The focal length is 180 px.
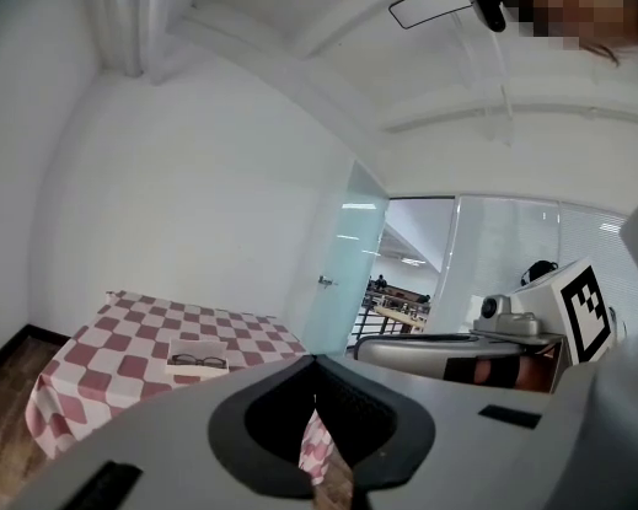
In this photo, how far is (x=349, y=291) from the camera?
2207 millimetres

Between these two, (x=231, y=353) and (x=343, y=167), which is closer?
(x=231, y=353)

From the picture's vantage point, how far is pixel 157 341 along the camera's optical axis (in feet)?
1.341

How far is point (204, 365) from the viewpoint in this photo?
1.242 ft

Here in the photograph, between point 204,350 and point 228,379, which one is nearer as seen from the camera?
point 228,379

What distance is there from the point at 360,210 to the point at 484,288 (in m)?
1.551

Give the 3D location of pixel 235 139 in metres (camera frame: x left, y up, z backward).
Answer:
(0.626, 0.890, -1.223)

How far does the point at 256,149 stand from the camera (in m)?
1.338

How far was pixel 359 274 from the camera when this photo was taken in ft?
7.516

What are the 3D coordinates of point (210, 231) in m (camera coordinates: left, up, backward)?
(0.785, 0.178, -1.233)

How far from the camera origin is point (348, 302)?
2230 mm

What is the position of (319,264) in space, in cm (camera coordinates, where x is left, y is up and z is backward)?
(0.0, -10.1, -190.8)

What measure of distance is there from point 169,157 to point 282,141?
90.3 centimetres

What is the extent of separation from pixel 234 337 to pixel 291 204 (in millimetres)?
1256

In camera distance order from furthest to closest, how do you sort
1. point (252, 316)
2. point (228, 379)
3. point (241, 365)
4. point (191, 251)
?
point (191, 251) → point (252, 316) → point (241, 365) → point (228, 379)

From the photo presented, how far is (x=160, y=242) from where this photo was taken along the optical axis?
1020mm

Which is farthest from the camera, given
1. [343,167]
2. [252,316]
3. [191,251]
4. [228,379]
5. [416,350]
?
[343,167]

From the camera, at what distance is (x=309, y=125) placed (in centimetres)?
160.3

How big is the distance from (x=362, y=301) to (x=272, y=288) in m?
1.330

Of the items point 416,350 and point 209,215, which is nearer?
point 416,350

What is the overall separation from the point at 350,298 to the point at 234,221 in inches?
62.86

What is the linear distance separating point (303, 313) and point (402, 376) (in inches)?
73.83

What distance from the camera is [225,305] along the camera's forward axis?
1.365 meters
